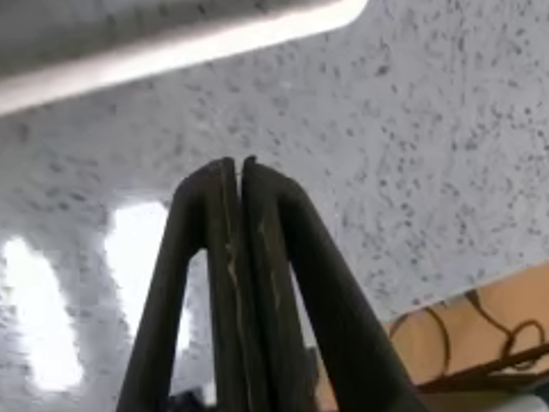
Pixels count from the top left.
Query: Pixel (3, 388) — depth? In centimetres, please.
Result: ~26.5 cm
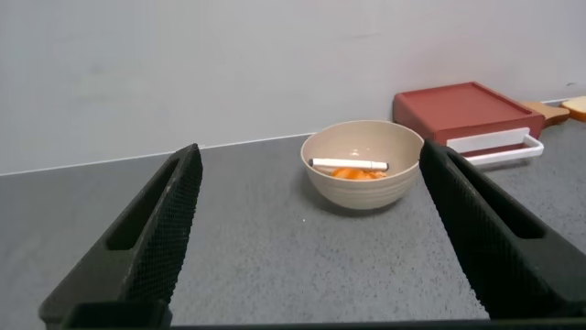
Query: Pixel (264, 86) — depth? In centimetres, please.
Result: ~71.2 cm
